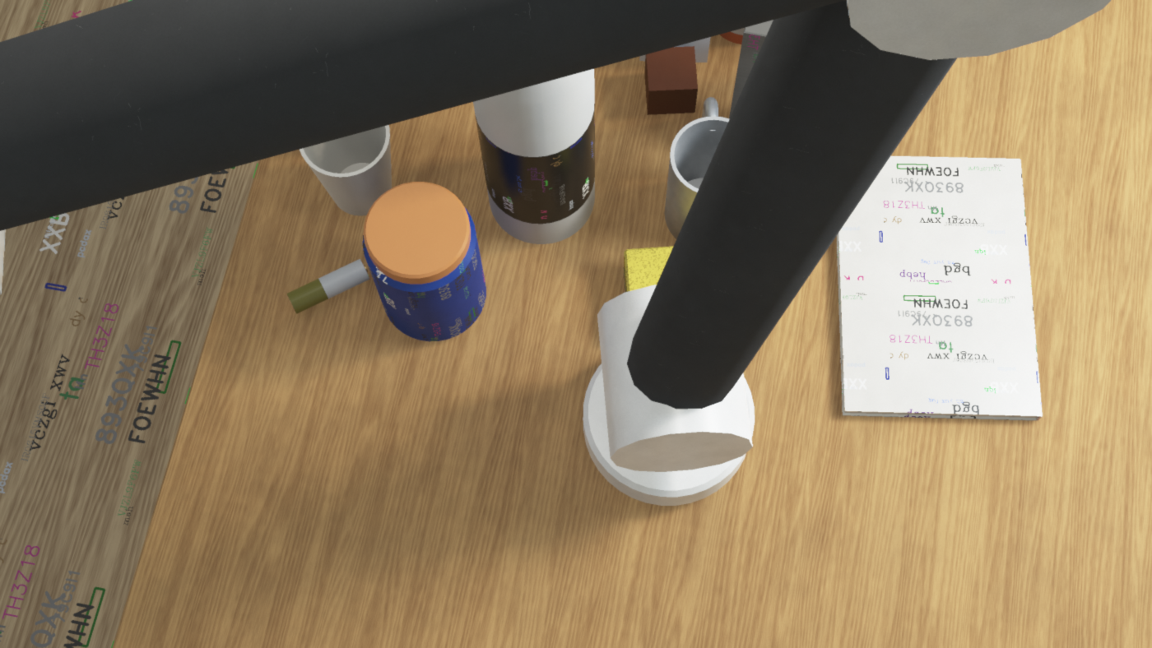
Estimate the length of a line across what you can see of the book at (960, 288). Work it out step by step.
True span ≈ 15.3 cm
Endpoints: (839, 292), (1030, 286)
Apparent span = √((1030 − 839)² + (292 − 286)²) = 191 px
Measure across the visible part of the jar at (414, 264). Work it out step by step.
True span ≈ 8.1 cm
Endpoints: (373, 280), (477, 241)
Apparent span = √((477 − 373)² + (280 − 241)²) = 111 px
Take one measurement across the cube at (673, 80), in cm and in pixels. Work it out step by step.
True span ≈ 4.2 cm
Endpoints: (645, 82), (696, 79)
Apparent span = √((696 − 645)² + (82 − 79)²) = 51 px
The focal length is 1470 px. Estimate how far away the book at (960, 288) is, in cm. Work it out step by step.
Distance from the camera = focal length × true span ÷ apparent span = 1470 × 15.3 ÷ 191 = 117.8 cm
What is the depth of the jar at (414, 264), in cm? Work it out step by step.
Distance from the camera = focal length × true span ÷ apparent span = 1470 × 8.1 ÷ 111 = 107.3 cm
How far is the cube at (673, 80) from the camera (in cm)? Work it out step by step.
Distance from the camera = focal length × true span ÷ apparent span = 1470 × 4.2 ÷ 51 = 121.1 cm
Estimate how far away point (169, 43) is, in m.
0.566
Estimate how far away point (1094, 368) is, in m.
1.159
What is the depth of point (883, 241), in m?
1.187
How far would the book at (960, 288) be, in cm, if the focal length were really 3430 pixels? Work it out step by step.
Distance from the camera = focal length × true span ÷ apparent span = 3430 × 15.3 ÷ 191 = 274.8 cm
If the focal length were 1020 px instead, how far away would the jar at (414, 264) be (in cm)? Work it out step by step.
Distance from the camera = focal length × true span ÷ apparent span = 1020 × 8.1 ÷ 111 = 74.4 cm
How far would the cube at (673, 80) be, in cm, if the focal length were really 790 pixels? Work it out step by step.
Distance from the camera = focal length × true span ÷ apparent span = 790 × 4.2 ÷ 51 = 65.1 cm
